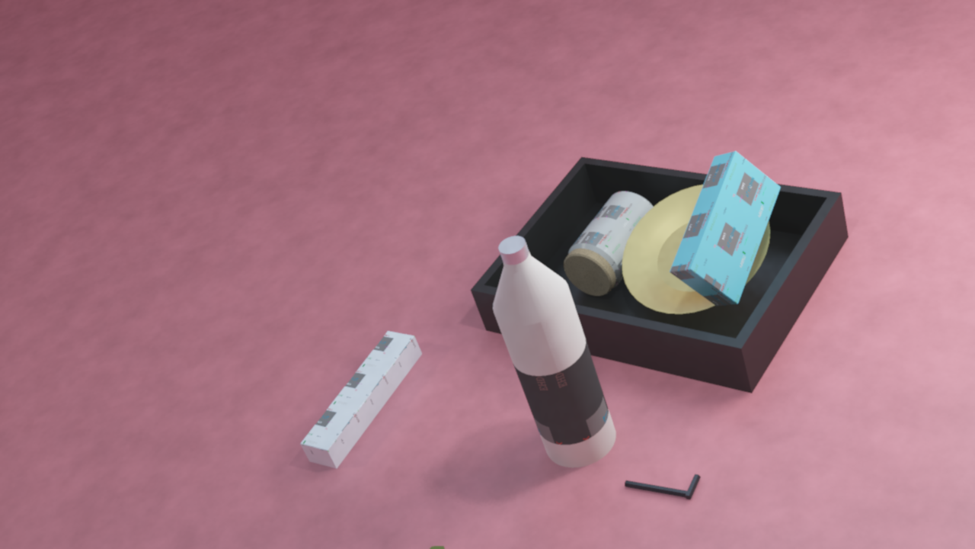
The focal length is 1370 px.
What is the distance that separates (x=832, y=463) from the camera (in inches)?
60.21

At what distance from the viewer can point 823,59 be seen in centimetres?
214.9

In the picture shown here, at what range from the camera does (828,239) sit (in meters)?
1.76

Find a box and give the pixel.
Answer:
[725, 229]

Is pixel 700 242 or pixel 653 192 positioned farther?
pixel 653 192

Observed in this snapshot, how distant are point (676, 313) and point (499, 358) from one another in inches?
9.53

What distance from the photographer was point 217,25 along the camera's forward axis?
289.8 cm

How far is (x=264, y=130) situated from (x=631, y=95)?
69.1 cm

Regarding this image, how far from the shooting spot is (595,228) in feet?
6.05

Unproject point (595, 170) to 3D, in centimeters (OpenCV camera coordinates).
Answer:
(15.6, -15.0, 198.0)

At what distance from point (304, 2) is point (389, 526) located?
59.68 inches

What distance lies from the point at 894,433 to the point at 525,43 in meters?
1.16

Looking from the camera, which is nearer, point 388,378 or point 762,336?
point 762,336

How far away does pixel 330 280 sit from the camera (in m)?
2.07

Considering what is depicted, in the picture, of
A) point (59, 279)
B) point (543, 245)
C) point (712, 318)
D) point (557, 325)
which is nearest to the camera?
point (557, 325)

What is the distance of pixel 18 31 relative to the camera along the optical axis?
3189 mm

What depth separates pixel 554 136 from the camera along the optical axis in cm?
219.8

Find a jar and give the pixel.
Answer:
(605,244)

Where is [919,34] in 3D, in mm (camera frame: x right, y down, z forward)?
(670, -371, 2125)
